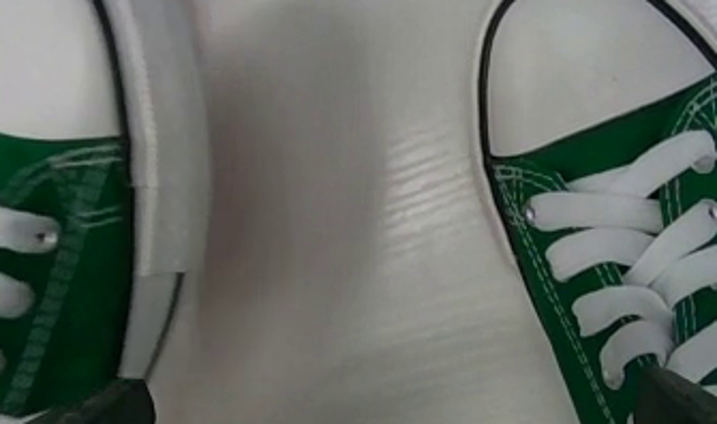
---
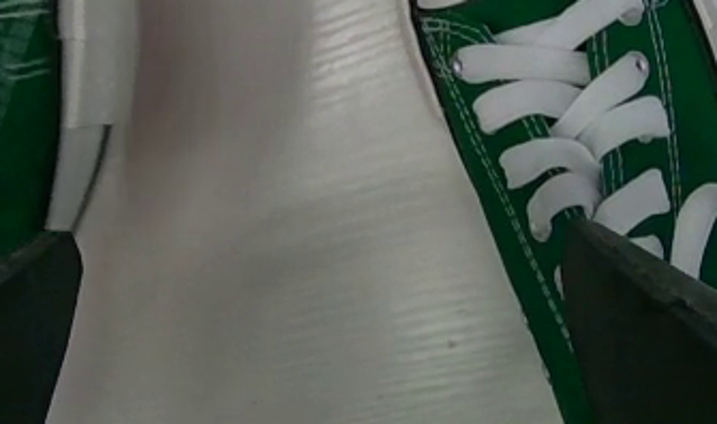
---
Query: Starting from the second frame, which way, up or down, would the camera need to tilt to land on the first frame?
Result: Up
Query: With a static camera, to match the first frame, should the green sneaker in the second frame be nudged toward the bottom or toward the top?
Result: Toward the bottom
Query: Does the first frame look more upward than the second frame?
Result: Yes
